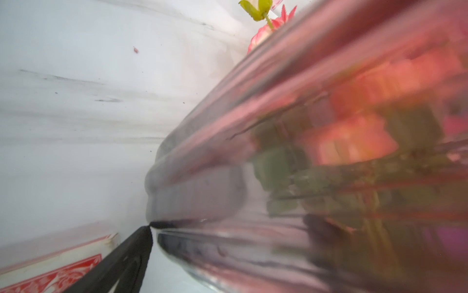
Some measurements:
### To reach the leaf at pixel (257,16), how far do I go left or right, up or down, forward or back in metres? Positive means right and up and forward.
[0.029, 0.123, 0.161]

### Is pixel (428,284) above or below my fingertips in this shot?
below

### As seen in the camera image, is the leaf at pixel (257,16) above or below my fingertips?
above

